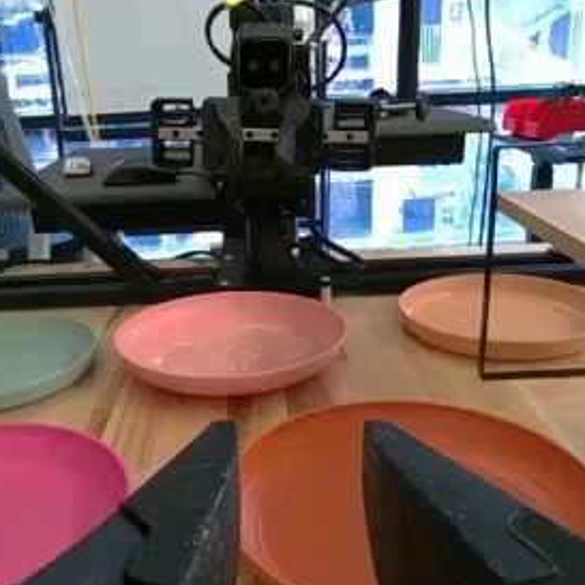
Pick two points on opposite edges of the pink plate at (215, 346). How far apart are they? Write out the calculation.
Real size ≈ 19.0 cm
Edges: (116, 343), (341, 343)
Apparent size = 341 - 116 = 225 px
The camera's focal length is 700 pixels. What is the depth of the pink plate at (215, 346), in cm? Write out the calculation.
Distance = focal length · real size / apparent size = 700 · 19.0 / 225 = 59.1 cm
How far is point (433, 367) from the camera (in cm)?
57.5
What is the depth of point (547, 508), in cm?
36.7
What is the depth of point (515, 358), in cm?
57.1
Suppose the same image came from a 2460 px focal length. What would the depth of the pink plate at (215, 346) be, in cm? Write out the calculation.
Distance = focal length · real size / apparent size = 2460 · 19.0 / 225 = 207.7 cm
